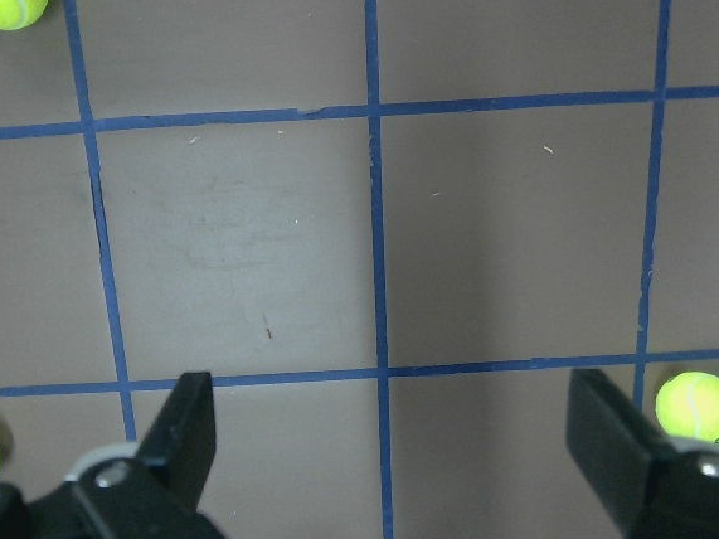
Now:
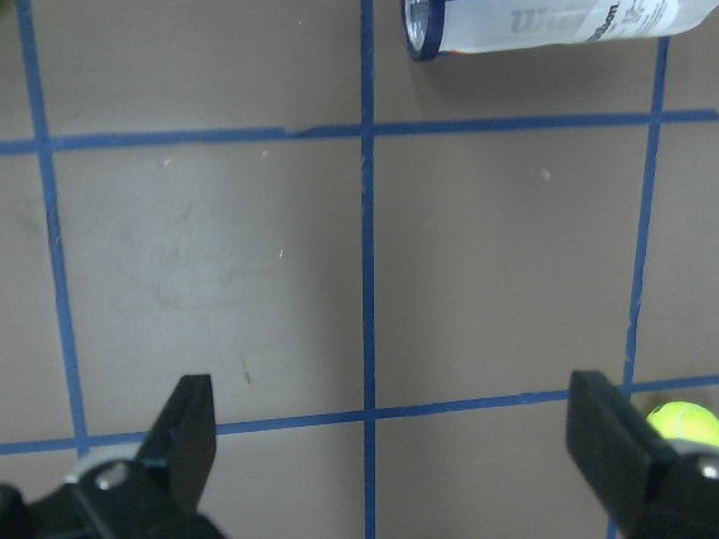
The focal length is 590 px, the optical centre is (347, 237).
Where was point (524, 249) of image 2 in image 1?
[527, 222]
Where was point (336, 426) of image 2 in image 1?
[351, 382]
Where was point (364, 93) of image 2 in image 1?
[370, 75]
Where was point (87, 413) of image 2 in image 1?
[129, 362]
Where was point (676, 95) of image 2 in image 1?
[680, 72]
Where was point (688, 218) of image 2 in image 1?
[695, 193]
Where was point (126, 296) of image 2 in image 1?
[161, 260]
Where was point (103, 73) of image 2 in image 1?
[138, 62]
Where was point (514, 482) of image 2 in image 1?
[520, 446]
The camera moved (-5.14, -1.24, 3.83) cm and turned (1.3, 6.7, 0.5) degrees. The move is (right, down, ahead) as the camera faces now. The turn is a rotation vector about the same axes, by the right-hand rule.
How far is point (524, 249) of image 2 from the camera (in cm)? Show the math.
In image 1: (527, 222)
Lens distortion: small
Corrected for the turn = (527, 222) rotated by (-1.3, -6.7, -0.5) degrees = (454, 234)
Shift in x = 454 - 524 = -70 px
Pixels from centre = 454 - 347 = 107 px
Depth = (focal length × move right - pixels from centre × move ahead) / shift = (590 × (-5.14) - 107 × 3.83) / (-70) = (-3032.6 - 409.81) / (-70) = -3442.41 / (-70) = 49.2 cm
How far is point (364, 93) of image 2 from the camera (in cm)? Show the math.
In image 1: (370, 75)
Lens distortion: small
Corrected for the turn = (370, 75) rotated by (-1.3, -6.7, -0.5) degrees = (300, 89)
Shift in x = 300 - 364 = -64 px
Pixels from centre = 300 - 347 = -47 px
Depth = (focal length × move right - pixels from centre × move ahead) / shift = (590 × (-5.14) - (-47) × 3.83) / (-64) = (-3032.6 - (-180.01)) / (-64) = -2852.59 / (-64) = 44.6 cm
